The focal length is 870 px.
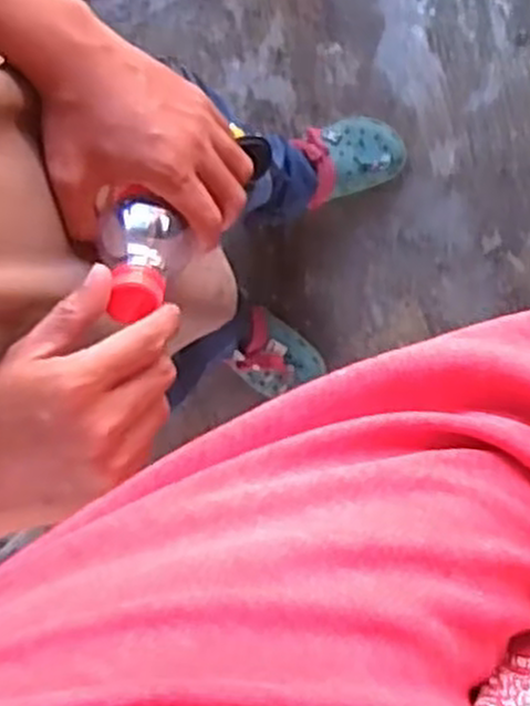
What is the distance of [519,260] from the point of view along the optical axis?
1.32 meters

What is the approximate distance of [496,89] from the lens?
129.2 cm

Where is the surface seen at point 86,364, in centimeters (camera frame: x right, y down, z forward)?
(-8.0, 0.4, 42.1)

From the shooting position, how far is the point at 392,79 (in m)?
1.34

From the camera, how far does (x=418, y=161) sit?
134.3 cm

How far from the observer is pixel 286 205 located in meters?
1.27

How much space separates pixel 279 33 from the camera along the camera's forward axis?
1.39m

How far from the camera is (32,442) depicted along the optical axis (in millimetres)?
423

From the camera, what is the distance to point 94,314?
45.9 cm

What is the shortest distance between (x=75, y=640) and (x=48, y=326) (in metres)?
0.28

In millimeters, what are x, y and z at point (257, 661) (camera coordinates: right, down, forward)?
(0, 65, 196)

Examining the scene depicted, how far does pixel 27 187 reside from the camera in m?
0.48

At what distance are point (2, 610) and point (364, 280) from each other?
1.21 m

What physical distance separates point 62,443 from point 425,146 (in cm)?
104.5

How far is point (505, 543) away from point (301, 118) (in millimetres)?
1209

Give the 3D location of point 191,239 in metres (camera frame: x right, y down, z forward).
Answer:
(-0.041, -0.068, 0.516)

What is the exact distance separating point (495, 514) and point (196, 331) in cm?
41.4
